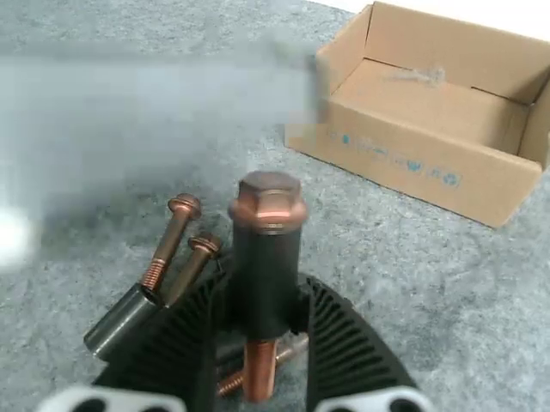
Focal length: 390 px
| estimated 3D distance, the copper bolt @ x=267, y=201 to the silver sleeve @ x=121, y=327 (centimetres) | 11.6 |
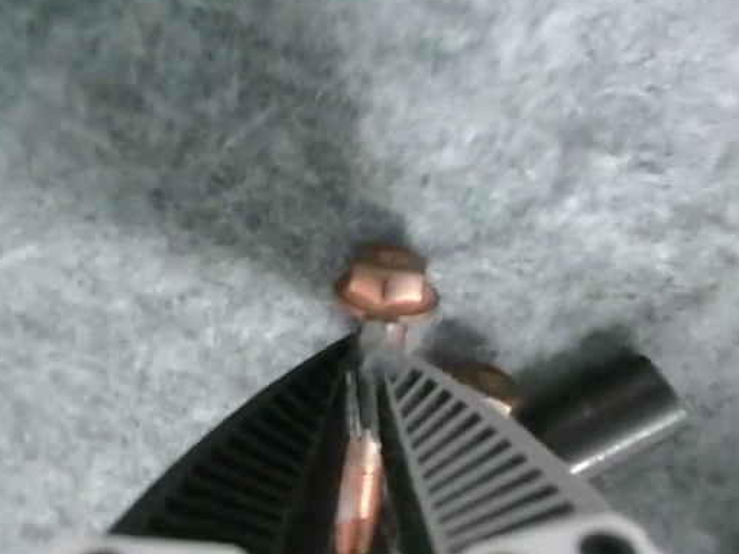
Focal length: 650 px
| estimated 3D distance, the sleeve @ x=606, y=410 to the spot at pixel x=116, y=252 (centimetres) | 10.3 |
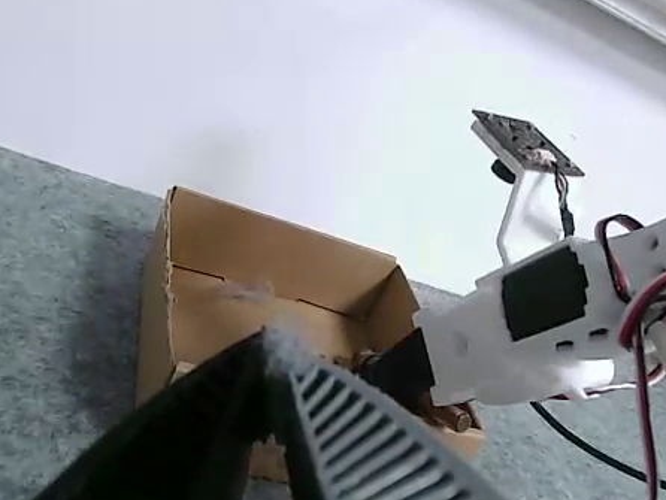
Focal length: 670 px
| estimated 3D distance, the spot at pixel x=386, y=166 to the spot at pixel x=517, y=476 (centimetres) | 23.8 |
